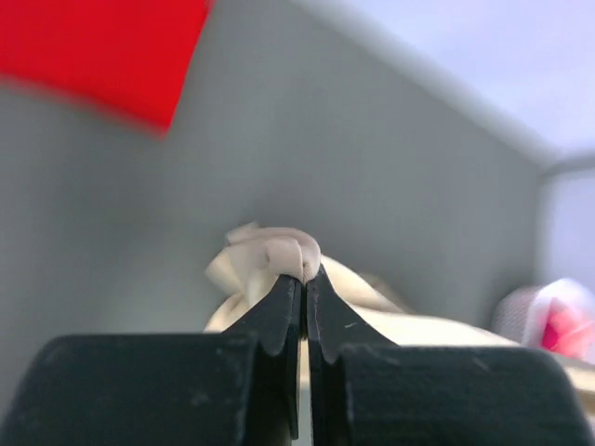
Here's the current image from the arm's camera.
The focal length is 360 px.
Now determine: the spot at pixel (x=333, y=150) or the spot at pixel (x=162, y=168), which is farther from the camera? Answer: spot at pixel (x=333, y=150)
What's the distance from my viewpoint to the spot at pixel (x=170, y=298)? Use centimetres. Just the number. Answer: 41
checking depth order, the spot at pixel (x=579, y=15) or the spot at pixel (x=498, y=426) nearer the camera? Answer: spot at pixel (x=498, y=426)
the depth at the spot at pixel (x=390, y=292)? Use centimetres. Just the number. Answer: 58
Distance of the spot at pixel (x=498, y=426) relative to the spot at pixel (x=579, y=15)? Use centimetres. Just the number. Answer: 66
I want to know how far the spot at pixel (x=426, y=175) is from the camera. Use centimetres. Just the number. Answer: 63
